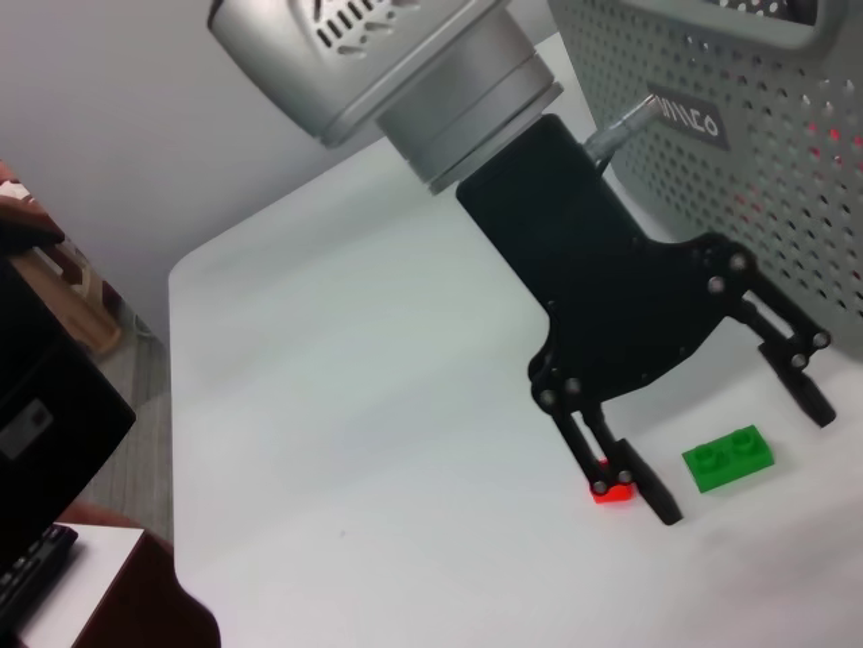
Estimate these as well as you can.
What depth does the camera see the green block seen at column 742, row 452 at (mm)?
326
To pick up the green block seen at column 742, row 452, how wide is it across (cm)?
1.8
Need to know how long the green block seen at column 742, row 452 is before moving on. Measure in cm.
3.1
